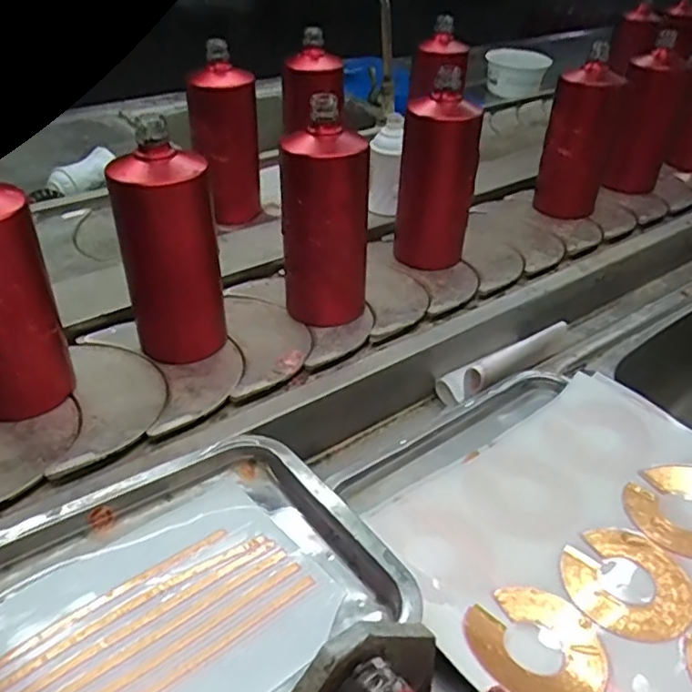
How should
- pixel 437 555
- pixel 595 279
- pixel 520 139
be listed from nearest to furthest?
pixel 437 555, pixel 595 279, pixel 520 139

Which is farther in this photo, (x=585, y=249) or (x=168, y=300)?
(x=585, y=249)

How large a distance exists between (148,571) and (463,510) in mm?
229

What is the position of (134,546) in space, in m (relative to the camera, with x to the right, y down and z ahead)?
(-0.132, 0.126, 0.405)

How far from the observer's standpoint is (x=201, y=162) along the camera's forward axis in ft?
1.727

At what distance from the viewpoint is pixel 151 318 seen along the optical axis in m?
0.587

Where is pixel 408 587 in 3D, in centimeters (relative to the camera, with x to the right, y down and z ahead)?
(3.5, 13.5, 36.2)

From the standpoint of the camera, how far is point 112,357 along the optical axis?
60.1cm

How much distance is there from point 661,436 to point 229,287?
443 millimetres

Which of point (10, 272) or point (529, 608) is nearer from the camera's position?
point (529, 608)

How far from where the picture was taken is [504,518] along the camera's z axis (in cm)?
48.4

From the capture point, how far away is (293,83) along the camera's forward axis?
859 mm

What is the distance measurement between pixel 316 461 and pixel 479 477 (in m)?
0.147

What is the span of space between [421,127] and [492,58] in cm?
96.1

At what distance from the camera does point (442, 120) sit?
647 mm

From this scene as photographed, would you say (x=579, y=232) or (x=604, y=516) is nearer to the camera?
(x=604, y=516)

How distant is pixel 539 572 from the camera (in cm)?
43.9

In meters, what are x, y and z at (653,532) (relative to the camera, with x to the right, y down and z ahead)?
(0.222, 0.135, 0.468)

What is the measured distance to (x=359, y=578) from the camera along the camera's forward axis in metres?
0.378

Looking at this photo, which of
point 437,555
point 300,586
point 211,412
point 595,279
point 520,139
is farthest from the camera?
point 520,139

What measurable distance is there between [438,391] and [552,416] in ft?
0.391

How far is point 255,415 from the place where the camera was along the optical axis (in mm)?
534

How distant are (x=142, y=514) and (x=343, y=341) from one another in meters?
0.268
